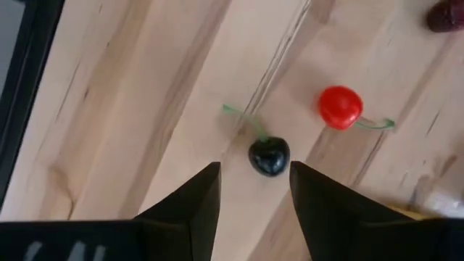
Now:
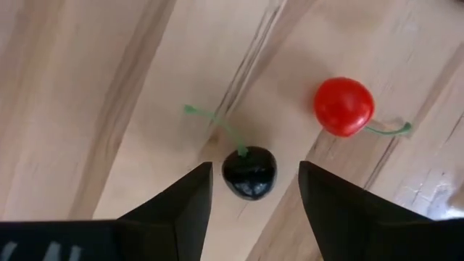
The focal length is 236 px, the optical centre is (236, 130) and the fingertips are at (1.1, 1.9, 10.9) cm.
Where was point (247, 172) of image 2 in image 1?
[267, 154]
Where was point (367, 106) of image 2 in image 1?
[357, 106]
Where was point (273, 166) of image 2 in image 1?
[287, 151]
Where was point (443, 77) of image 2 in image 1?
[419, 86]
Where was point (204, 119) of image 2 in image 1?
[235, 117]
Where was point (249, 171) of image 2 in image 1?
[269, 153]
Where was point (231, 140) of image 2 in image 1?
[255, 131]
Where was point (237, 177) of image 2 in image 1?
[260, 157]
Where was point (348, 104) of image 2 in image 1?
[343, 105]
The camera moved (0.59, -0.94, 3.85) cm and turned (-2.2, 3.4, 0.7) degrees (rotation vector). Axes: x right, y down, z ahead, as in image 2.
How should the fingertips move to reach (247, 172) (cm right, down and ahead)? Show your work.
Same point in image 1: (267, 154)
Lens distortion: small
With the camera's turn undone = (267, 154) rotated by (2.2, -3.4, -0.7) degrees = (253, 144)
Disparity in y = 144 − 172 = -28 px
Pixels from centre = 144 − 130 = 14 px
Depth = (focal length × move down − pixels from centre × move ahead) / disparity = (236 × (-0.94) − 14 × 3.85) / (-28) = (-221.84 − 53.9) / (-28) = -275.74 / (-28) = 9.8 cm
Right of the camera = (x − centre x) × depth / focal length = (247 − 236) × 9.8 / 236 = 0.5 cm
Down from the camera = (y − centre y) × depth / focal length = (172 − 130) × 9.8 / 236 = 1.7 cm
Offset = (right, down, depth) − fingertips = (0.5, 1.7, 9.8) − (1.1, 1.9, 10.9) = (-0.6, -0.2, -1.1) cm
Between the fingers? yes
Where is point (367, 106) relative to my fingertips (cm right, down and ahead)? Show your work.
Same point in image 1: (357, 106)
Lens distortion: small
With the camera's turn undone = (357, 106) rotated by (2.2, -3.4, -0.7) degrees = (340, 96)
Disparity in x = 340 − 367 = -27 px
Pixels from centre = 340 − 236 = 104 px
Depth = (focal length × move right − pixels from centre × move ahead) / disparity = (236 × 0.59 − 104 × 3.85) / (-27) = (139.24 − 400.4) / (-27) = -261.16 / (-27) = 9.7 cm
Right of the camera = (x − centre x) × depth / focal length = (367 − 236) × 9.7 / 236 = 5.4 cm
Down from the camera = (y − centre y) × depth / focal length = (106 − 130) × 9.7 / 236 = -1.0 cm
Offset = (right, down, depth) − fingertips = (5.4, -1.0, 9.7) − (1.1, 1.9, 10.9) = (4.3, -2.9, -1.2) cm
Between the fingers? no
